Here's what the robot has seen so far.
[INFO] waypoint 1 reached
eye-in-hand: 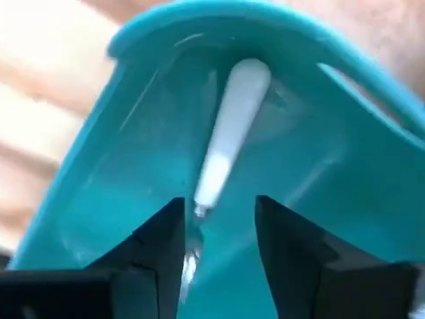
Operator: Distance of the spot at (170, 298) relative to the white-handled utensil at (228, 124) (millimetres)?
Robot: 95 millimetres
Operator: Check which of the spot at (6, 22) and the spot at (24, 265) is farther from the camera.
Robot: the spot at (24, 265)
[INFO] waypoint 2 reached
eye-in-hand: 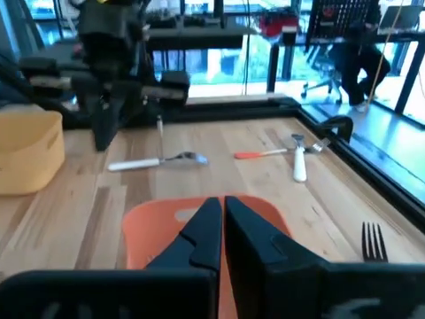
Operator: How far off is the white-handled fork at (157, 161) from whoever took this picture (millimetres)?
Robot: 480 millimetres
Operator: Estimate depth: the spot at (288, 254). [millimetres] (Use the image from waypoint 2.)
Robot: 64 millimetres
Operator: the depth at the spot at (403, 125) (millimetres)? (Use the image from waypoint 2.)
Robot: 2867 millimetres
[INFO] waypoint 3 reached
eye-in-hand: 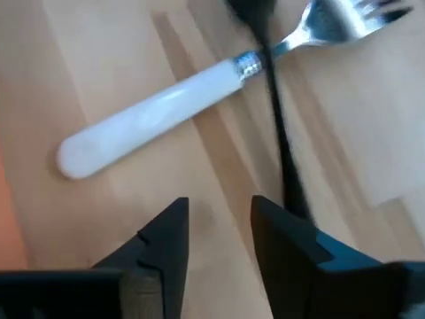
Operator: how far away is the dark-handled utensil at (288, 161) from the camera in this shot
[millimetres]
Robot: 127 millimetres
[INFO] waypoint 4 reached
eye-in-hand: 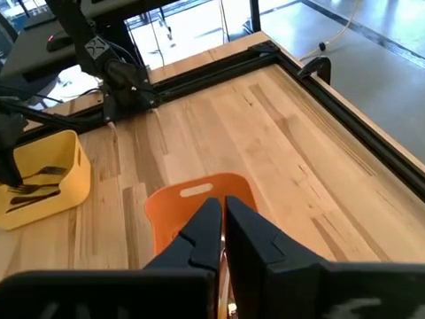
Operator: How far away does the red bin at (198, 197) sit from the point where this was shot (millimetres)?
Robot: 409 millimetres
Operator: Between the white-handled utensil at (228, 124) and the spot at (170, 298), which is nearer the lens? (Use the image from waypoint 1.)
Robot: the spot at (170, 298)
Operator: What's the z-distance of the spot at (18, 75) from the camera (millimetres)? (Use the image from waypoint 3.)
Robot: 126 millimetres
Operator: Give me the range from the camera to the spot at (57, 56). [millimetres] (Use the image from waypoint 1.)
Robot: 134 millimetres
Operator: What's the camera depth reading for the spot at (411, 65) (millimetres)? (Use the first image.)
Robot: 149 millimetres
